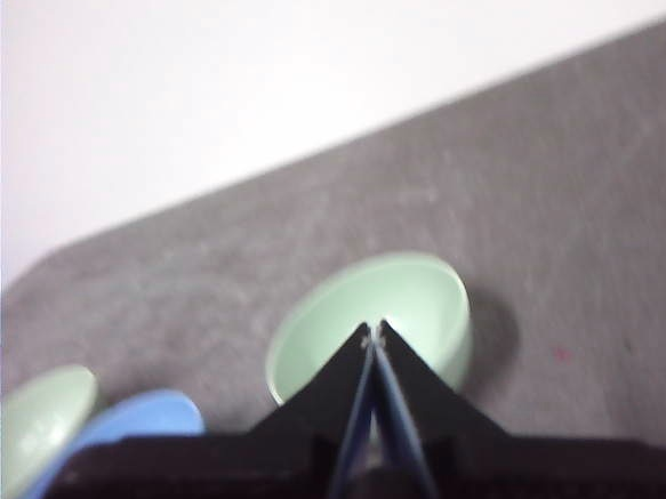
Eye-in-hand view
(1) Select right or left: which side of the green bowl near 415,291 is the blue bowl near 158,411 on in the image?
A. left
B. right
Solution: A. left
(2) To reach the blue bowl near 158,411, which vertical direction in the picture must the green bowl near 415,291 travel?
A. up
B. down
Solution: B. down
